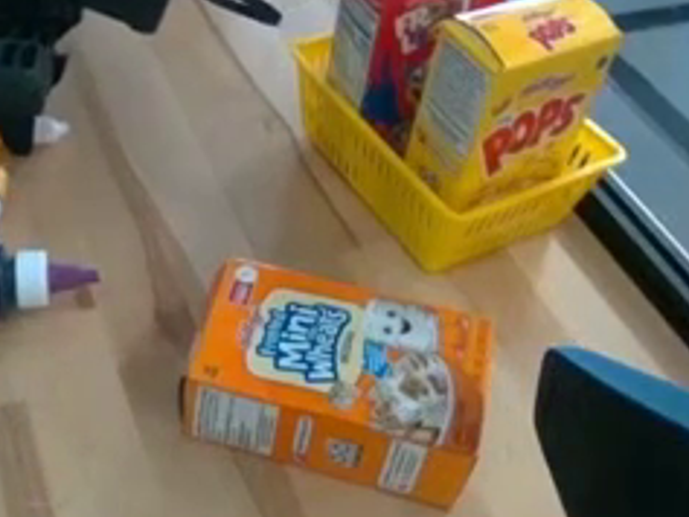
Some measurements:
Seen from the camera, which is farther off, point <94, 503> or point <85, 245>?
point <85, 245>
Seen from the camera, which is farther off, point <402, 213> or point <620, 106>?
point <620, 106>
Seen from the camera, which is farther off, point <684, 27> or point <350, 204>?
point <684, 27>
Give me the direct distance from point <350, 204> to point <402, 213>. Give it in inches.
1.7 inches
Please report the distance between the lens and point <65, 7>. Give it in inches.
18.7 inches.
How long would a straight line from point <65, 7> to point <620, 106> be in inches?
About 70.8 inches apart.
